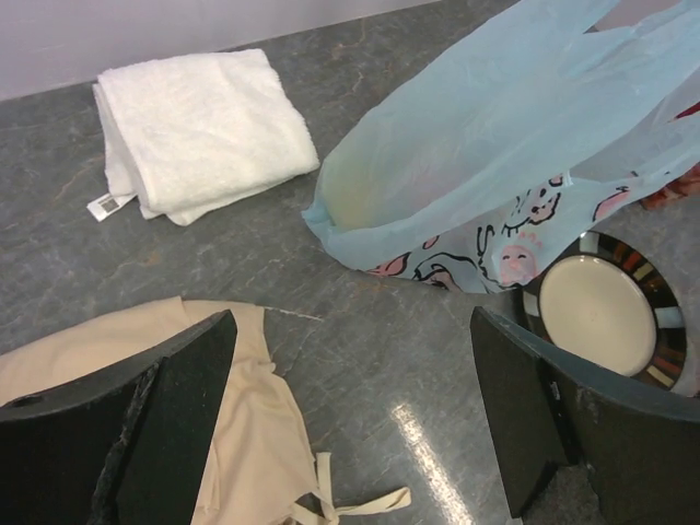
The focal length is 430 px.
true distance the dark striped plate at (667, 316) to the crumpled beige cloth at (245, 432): 52.6 centimeters.
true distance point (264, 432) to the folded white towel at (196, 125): 34.4 centimeters.
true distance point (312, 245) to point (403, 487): 27.9 centimeters.
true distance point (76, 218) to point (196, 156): 15.0 centimeters.
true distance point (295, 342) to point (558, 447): 39.7 centimeters.
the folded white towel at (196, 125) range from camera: 49.0 centimeters.
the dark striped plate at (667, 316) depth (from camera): 53.8 centimeters.
